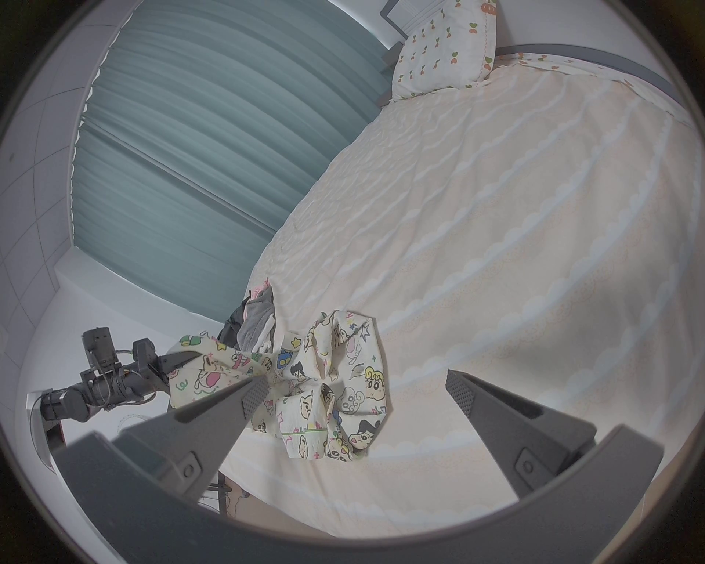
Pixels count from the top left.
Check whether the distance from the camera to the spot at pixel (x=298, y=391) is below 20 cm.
no
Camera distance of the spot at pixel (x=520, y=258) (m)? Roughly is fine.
0.15 m
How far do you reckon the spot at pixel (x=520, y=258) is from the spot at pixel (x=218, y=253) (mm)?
2108 mm
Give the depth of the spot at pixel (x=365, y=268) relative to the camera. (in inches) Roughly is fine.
13 in
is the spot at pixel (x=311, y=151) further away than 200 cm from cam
no
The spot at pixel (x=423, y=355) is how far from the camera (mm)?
193 mm
